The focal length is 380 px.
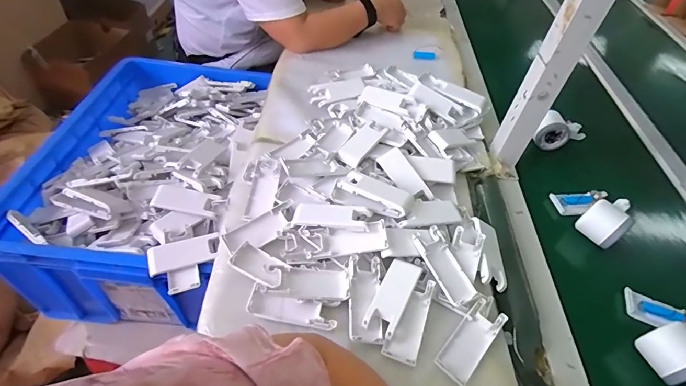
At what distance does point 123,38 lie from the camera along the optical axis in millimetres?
1705

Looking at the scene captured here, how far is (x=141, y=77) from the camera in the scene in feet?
2.785

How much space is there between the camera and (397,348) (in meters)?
0.419

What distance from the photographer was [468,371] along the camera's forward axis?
406 millimetres

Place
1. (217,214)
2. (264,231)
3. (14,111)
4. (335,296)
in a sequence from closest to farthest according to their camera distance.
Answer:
1. (335,296)
2. (264,231)
3. (217,214)
4. (14,111)

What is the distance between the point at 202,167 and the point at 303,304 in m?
0.286

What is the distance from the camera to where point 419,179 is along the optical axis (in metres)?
0.575

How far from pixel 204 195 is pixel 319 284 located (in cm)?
24.0

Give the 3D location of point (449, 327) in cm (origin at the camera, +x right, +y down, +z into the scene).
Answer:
(12.6, 15.9, 44.3)

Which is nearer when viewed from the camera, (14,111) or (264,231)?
(264,231)

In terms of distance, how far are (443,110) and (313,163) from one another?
10.38 inches

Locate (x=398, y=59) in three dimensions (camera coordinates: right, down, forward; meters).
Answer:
(0.130, -0.310, 0.875)

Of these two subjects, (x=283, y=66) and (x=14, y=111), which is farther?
(x=14, y=111)

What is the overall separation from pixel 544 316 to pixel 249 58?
0.860 metres

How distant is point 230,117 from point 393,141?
1.250ft

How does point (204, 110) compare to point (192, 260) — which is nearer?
point (192, 260)

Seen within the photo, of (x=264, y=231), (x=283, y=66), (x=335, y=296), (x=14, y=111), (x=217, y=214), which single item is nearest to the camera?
(x=335, y=296)

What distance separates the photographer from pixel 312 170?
1.826 ft

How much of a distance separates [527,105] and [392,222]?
27.9cm

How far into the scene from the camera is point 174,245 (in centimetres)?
52.1

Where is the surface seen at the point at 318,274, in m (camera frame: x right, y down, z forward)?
(-0.031, 0.101, 0.465)

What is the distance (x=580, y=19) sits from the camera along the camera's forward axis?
0.471 meters

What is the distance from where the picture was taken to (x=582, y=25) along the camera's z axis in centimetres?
47.5
